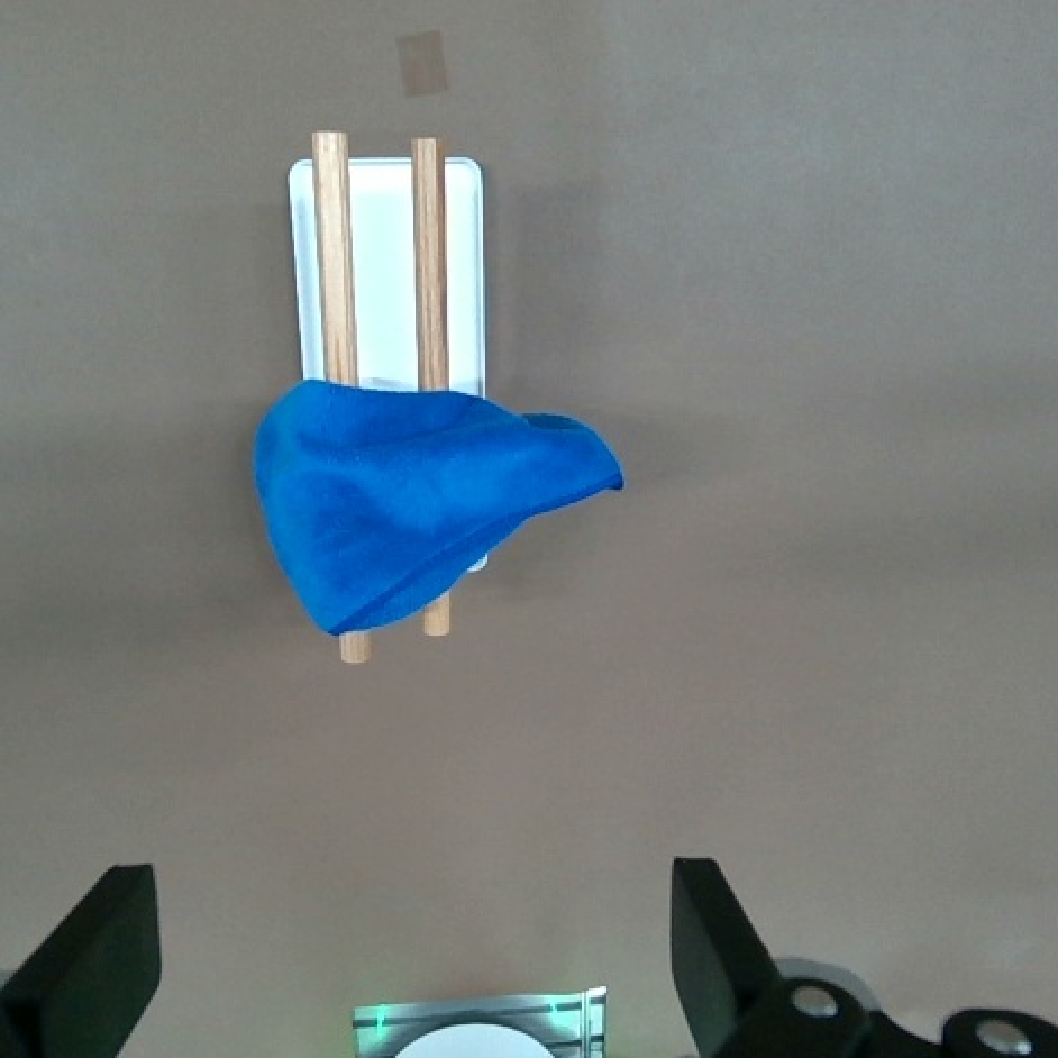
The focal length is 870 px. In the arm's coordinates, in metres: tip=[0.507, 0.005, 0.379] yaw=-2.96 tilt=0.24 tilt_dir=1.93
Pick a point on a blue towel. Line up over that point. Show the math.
Blue towel: pixel (389, 488)
Where the gripper would land: (426, 510)
Offset right in the image ≈ -0.016 m
Offset up in the image ≈ 0.012 m
Image right, in the arm's axes = (cos(yaw), sin(yaw)) = (cos(-2.96), sin(-2.96)) = (-0.984, -0.181)
Image up, in the arm's axes = (-sin(yaw), cos(yaw)) = (0.181, -0.984)
Move = offset right × image right + offset up × image up = -0.016 × (-0.984, -0.181) + 0.012 × (0.181, -0.984) = (0.018, -0.009) m
Target = tip + move = (0.507, 0.005) + (0.018, -0.009) = (0.525, -0.004) m
Distance to move = √(0.018² + (-0.009)²) = 0.02012 m
Lined up before moving (within 0.02 m)? 0.02012 ≥ 0.02, so no
